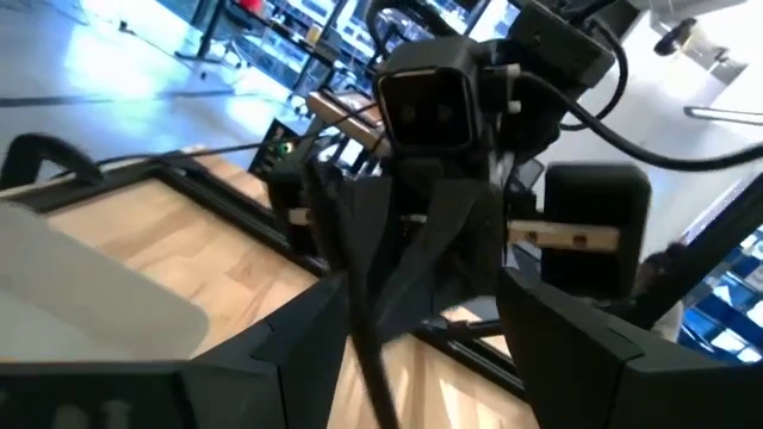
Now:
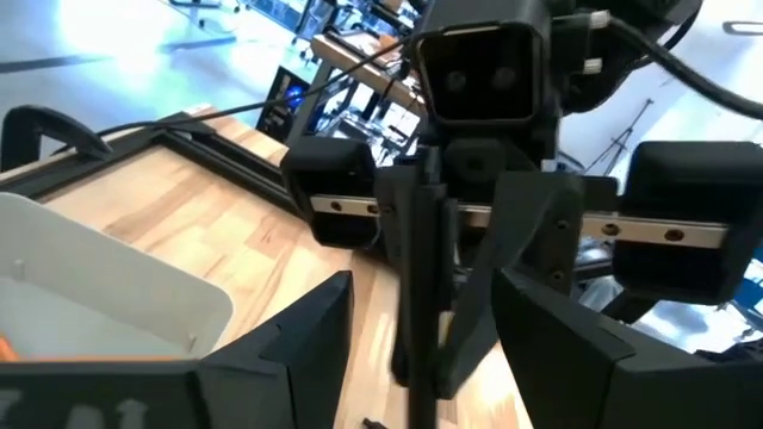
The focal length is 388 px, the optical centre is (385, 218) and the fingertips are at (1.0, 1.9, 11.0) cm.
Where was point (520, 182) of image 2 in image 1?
[451, 186]
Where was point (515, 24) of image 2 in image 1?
[448, 69]
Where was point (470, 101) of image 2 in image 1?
[420, 130]
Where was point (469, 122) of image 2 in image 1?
[420, 147]
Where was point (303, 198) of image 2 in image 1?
[283, 211]
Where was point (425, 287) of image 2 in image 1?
[378, 274]
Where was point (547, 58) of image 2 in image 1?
[476, 97]
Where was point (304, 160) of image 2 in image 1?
[285, 174]
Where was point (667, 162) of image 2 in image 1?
[568, 177]
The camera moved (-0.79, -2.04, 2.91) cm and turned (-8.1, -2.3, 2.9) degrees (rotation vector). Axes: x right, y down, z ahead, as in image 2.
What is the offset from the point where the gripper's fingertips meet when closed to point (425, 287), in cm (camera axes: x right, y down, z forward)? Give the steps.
Match in image 1: (378, 274)
Lens distortion: small
With the camera's turn undone = (378, 274) rotated by (8.1, 2.3, -2.9) degrees = (395, 219)
Parallax in y = 219 - 287 = -68 px
Pixels from centre = 219 - 218 = 1 px
Depth = (focal length * move down - pixels from centre * move ahead) / parallax = (388 * (-2.04) - 1 * 2.91) / (-68) = (-791.52 - 2.91) / (-68) = -794.43 / (-68) = 11.7 cm
Right of the camera = (x - centre x) * depth / focal length = (425 - 385) * 11.7 / 388 = 1.2 cm
Down from the camera = (y - centre y) * depth / focal length = (287 - 218) * 11.7 / 388 = 2.1 cm
From the fingertips = (right, down, depth) - fingertips = (1.2, 2.1, 11.7) - (1.0, 1.9, 11.0) = (0.2, 0.2, 0.7) cm
Would the fingertips close on that exact spot? maybe
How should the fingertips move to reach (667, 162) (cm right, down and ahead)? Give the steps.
Match in image 1: (568, 177)
Lens distortion: small
With the camera's turn undone = (568, 177) rotated by (8.1, 2.3, -2.9) degrees = (589, 109)
Parallax in x = 589 - 667 = -78 px
Pixels from centre = 589 - 385 = 204 px
Depth = (focal length * move right - pixels from centre * move ahead) / parallax = (388 * (-0.79) - 204 * 2.91) / (-78) = (-306.52 - 593.64) / (-78) = -900.16 / (-78) = 11.5 cm
Right of the camera = (x - centre x) * depth / focal length = (667 - 385) * 11.5 / 388 = 8.4 cm
Down from the camera = (y - centre y) * depth / focal length = (162 - 218) * 11.5 / 388 = -1.7 cm
From the fingertips = (right, down, depth) - fingertips = (8.4, -1.7, 11.5) - (1.0, 1.9, 11.0) = (7.4, -3.6, 0.5) cm
Would the fingertips close on that exact spot? no
